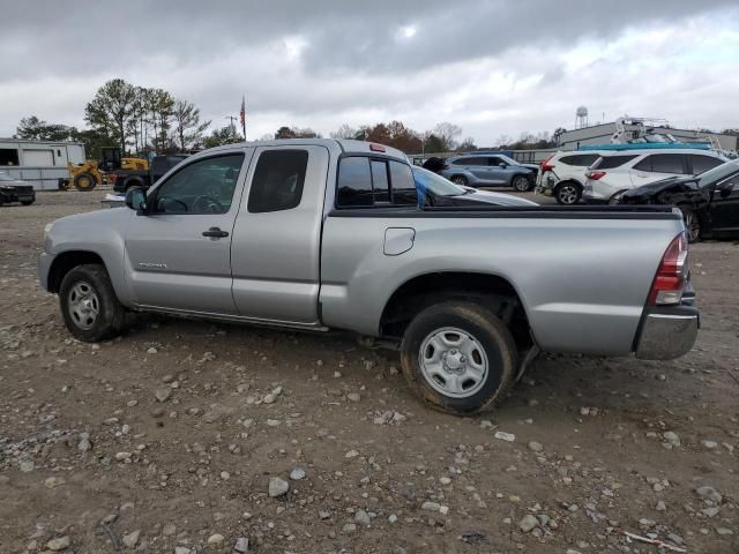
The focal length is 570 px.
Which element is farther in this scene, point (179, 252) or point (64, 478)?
point (179, 252)

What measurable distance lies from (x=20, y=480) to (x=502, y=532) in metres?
2.45

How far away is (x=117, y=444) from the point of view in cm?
334

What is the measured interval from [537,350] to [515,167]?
22.0m

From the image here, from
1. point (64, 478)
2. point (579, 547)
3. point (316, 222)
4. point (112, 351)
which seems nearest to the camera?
point (579, 547)

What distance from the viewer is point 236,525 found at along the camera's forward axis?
2600 mm

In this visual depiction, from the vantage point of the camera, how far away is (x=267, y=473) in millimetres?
3031

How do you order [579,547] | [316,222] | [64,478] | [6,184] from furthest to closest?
[6,184], [316,222], [64,478], [579,547]

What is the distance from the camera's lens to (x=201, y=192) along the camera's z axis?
455cm

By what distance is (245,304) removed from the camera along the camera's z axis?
4.21 meters

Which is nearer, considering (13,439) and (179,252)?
(13,439)

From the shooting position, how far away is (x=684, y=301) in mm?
3221

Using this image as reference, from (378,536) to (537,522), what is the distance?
0.75m

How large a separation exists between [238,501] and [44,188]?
3609 centimetres

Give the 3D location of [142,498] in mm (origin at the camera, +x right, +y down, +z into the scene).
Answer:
(-1127, 1098, 2812)

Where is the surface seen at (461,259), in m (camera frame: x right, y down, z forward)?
(0.55, -0.11, 3.42)

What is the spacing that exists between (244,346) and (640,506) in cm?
329

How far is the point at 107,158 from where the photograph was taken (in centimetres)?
3053

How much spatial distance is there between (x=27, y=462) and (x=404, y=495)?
2086 mm

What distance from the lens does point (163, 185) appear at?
15.3 ft

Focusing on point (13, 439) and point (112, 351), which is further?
point (112, 351)

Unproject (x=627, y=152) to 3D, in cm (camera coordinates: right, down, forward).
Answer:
(654, -315, 1436)

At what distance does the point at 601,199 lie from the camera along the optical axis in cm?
1367
